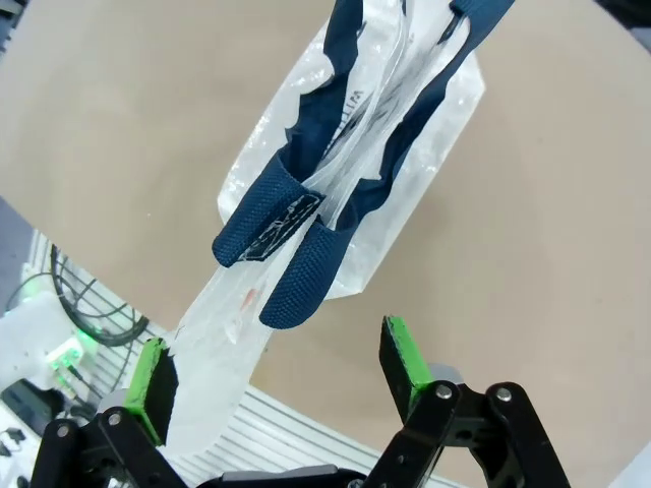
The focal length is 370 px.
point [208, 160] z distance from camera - 15 in.
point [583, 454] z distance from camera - 14 in.
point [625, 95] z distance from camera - 11 in.
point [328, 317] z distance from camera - 15 in.
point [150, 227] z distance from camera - 16 in.
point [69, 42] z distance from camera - 16 in.
